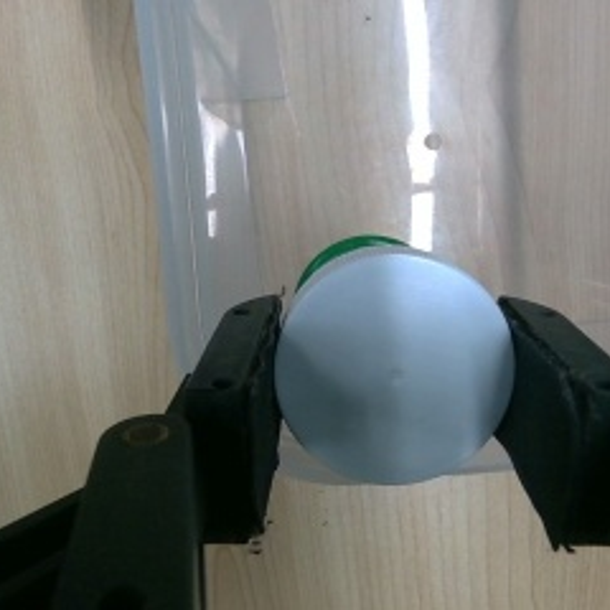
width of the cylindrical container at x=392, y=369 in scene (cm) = 3.8
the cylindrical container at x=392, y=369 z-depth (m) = 0.085
